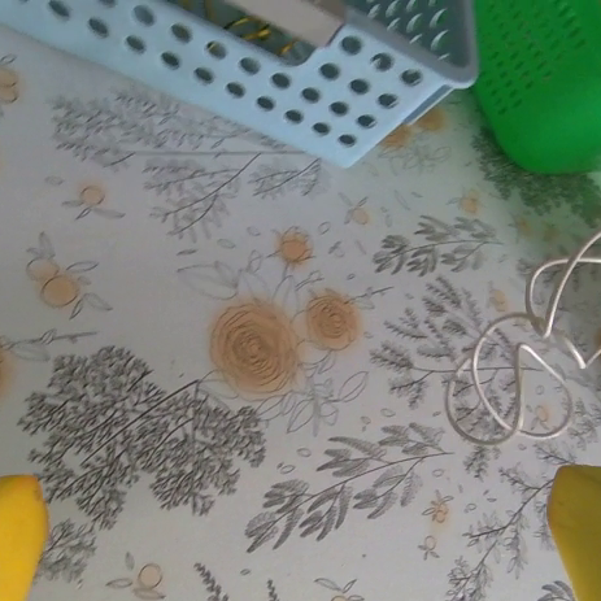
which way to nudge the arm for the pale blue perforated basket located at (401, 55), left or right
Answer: right
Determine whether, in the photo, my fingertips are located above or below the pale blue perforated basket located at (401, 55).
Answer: below
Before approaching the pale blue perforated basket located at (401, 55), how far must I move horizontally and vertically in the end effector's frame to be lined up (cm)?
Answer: right: 4.0 centimeters; up: 7.6 centimeters
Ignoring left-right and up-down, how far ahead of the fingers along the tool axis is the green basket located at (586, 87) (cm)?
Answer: 22.9 centimeters
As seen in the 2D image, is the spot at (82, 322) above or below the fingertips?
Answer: above
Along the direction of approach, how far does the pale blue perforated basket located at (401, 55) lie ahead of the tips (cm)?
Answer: 13.8 centimeters
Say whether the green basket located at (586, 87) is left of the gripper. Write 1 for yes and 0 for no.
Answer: 0
